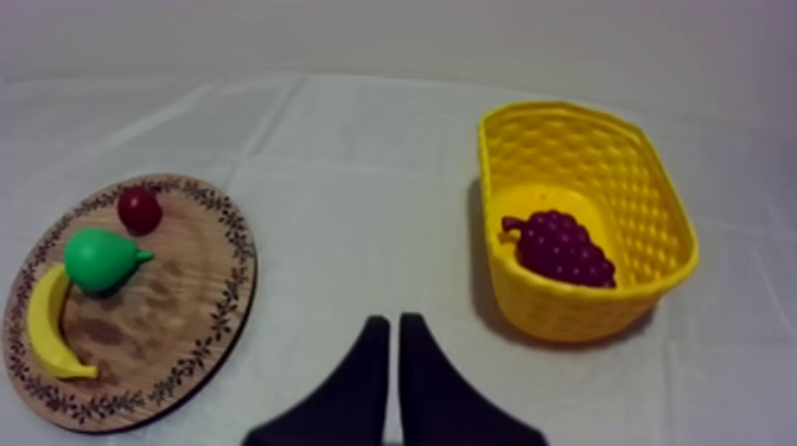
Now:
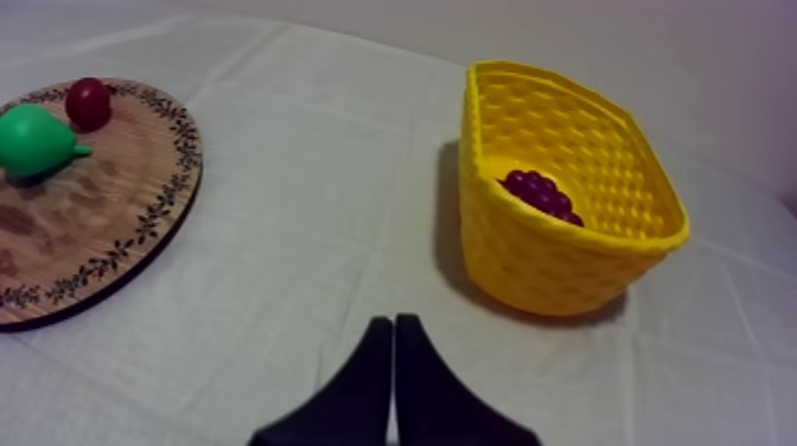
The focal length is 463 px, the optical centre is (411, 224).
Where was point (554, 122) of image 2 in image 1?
[571, 145]
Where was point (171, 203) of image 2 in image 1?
[236, 297]
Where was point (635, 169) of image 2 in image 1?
[650, 185]
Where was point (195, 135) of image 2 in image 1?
[242, 224]
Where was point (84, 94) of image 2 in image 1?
[133, 203]
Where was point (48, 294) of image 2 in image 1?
[150, 397]
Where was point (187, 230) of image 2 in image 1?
[255, 318]
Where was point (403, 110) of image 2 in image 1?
[429, 151]
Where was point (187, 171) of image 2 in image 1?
[244, 263]
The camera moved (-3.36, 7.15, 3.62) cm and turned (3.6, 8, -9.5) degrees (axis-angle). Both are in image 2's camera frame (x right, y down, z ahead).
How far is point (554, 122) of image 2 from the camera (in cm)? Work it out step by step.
Same point in image 1: (571, 145)
Lens distortion: too large to triangulate
Estimated depth ≈ 43.2 cm
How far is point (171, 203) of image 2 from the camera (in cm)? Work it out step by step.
Same point in image 1: (236, 297)
Lens distortion: too large to triangulate
Estimated depth ≈ 31.3 cm
